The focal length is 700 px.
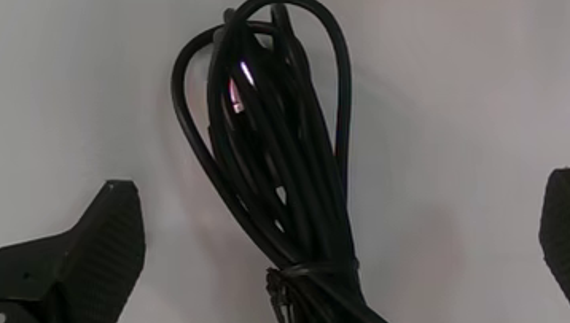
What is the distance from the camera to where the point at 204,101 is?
0.163 metres

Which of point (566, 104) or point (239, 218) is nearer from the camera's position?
point (239, 218)

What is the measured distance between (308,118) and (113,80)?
0.045 metres

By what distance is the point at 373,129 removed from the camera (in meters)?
0.176

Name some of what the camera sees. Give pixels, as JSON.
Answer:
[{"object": "thin black cord", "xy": [296, 236]}]

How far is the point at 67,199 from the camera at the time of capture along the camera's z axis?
0.496ft

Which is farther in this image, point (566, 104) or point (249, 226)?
point (566, 104)

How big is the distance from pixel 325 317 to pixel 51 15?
0.294 feet

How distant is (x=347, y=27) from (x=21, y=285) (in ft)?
0.342

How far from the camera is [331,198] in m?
0.156

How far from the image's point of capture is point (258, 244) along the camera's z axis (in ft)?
0.497

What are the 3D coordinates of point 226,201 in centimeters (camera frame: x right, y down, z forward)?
(-1.3, 0.9, 15.3)

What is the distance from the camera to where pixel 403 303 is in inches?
6.80

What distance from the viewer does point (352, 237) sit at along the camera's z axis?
156 millimetres

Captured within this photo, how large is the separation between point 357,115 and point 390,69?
16 mm

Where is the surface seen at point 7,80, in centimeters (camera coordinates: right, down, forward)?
(-6.0, -1.7, 15.0)

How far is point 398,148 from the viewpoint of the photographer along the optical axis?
17.8 centimetres
